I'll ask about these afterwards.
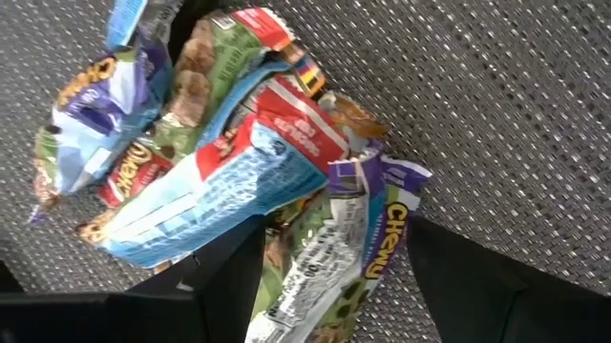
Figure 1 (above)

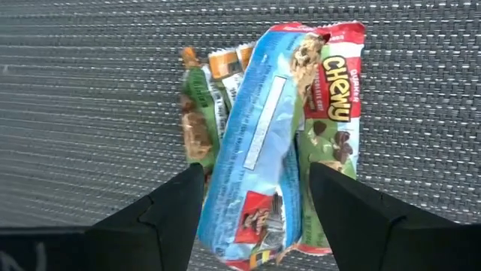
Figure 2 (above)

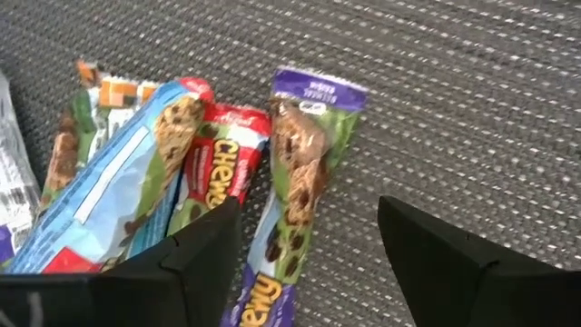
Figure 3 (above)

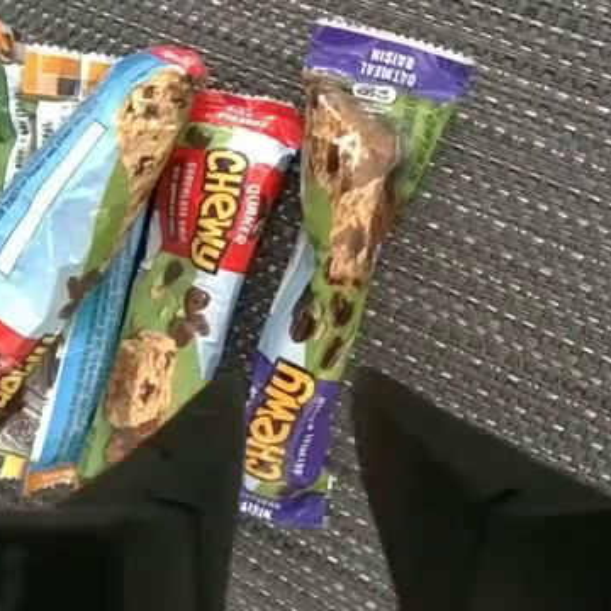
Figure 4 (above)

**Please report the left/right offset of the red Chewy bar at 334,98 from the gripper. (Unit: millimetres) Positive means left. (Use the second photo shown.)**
-39

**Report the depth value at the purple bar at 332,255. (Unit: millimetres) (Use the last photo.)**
130

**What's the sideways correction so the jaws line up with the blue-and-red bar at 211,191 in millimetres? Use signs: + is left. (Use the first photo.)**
44

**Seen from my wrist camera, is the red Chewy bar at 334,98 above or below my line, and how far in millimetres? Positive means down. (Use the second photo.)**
-28

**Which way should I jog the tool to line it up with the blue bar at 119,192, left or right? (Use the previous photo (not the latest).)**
left

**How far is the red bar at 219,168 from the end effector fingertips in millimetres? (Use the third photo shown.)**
49

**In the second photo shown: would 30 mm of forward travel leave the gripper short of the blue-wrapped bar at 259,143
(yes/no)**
No.

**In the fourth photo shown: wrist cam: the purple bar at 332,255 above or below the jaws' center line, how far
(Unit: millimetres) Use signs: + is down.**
-21

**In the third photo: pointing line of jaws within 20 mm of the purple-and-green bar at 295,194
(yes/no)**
Yes.

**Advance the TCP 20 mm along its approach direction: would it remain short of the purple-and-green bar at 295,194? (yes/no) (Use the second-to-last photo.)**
No.

